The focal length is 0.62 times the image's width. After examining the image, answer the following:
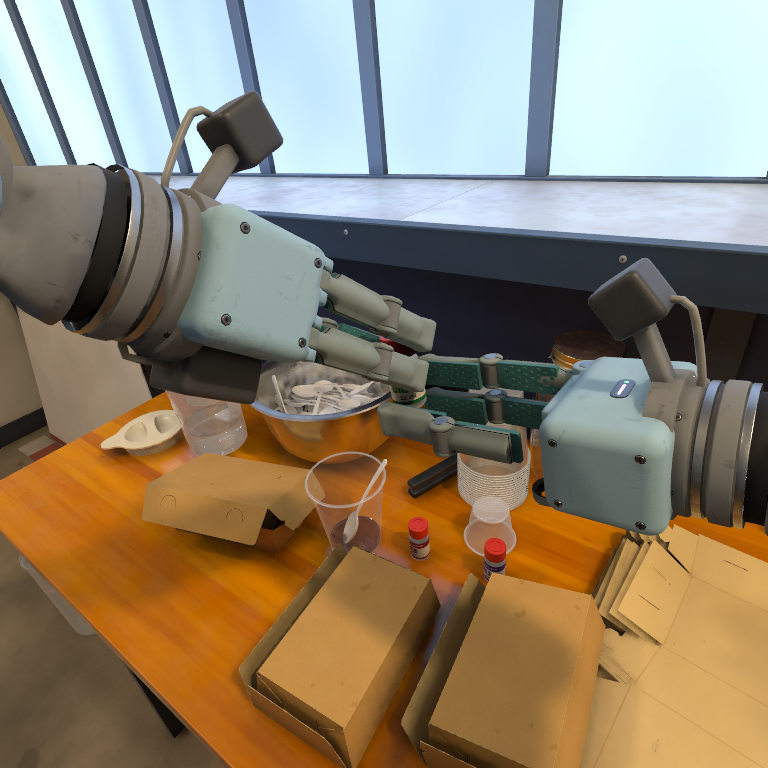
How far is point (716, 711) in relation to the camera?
0.399 meters

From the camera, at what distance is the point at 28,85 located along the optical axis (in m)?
1.581

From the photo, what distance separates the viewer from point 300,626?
1.495 ft

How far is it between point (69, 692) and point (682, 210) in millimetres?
1637

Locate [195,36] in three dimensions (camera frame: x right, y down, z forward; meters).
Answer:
(-0.419, -0.772, 1.080)

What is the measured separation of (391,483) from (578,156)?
0.574 m

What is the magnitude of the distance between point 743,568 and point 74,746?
140.2 cm

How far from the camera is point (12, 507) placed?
2.336 feet

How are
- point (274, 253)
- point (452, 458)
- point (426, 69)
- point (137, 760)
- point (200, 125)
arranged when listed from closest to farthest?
point (274, 253), point (200, 125), point (452, 458), point (426, 69), point (137, 760)

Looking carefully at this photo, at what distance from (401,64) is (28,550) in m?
0.941

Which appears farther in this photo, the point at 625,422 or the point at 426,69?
the point at 426,69

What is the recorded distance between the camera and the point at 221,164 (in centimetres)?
20.4

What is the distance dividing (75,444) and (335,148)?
74.9 cm

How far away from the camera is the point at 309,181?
3.288 ft

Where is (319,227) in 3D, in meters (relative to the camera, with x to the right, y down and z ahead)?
(-0.091, -0.221, 0.687)

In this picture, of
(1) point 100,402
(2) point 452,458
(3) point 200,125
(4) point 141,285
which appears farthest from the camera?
(1) point 100,402

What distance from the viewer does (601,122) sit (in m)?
0.712

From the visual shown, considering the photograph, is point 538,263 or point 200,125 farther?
point 538,263

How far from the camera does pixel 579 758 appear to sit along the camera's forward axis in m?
0.368

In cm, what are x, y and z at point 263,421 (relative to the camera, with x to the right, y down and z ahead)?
(-21.0, 6.5, 84.6)

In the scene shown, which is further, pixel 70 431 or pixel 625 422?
pixel 70 431

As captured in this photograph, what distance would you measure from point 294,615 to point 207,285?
0.419 metres

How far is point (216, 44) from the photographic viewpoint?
1.057 m
